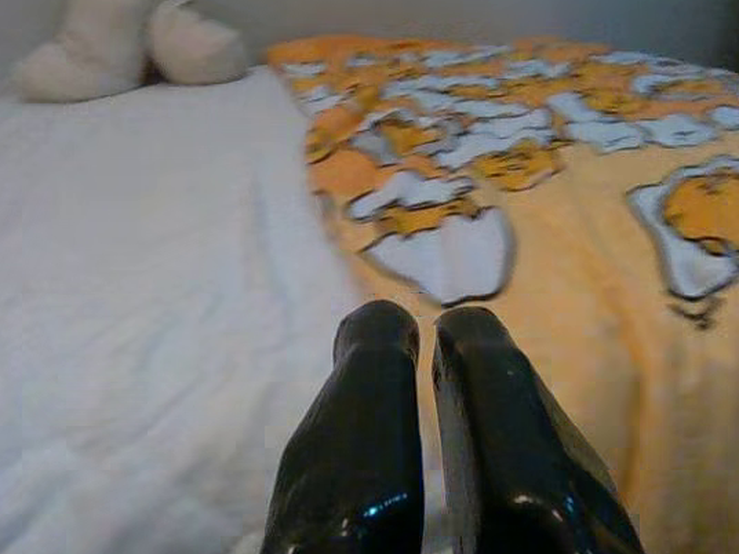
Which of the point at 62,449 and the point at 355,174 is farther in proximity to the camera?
the point at 355,174

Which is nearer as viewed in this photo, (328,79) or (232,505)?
(232,505)

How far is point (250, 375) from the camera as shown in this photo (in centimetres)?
39.0

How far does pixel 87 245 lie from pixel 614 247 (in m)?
0.495

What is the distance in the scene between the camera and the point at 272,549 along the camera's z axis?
0.203ft

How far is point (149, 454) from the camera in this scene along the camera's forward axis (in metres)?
0.348

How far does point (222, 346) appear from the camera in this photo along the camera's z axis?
41.3 centimetres

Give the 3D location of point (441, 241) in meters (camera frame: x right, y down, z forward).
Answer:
(0.062, -0.030, 0.479)

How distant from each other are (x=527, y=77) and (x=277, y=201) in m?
0.642

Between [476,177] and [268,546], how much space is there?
1.844 feet

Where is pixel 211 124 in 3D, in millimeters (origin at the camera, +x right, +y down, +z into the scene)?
(-256, -247, 910)

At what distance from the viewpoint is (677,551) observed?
0.391m

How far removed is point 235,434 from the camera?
357 millimetres

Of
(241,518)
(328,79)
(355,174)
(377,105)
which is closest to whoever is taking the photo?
(241,518)

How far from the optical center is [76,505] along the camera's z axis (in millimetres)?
330

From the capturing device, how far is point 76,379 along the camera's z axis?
392mm

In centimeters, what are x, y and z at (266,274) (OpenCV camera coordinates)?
(-9.0, -0.2, 49.4)

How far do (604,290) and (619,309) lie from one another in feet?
0.066

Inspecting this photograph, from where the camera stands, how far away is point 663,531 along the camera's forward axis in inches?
14.92

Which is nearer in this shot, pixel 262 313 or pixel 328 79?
pixel 262 313

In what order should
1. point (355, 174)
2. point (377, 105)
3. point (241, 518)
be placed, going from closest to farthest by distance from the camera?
point (241, 518)
point (355, 174)
point (377, 105)

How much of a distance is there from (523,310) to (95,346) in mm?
316

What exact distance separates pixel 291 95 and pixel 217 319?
0.698 metres
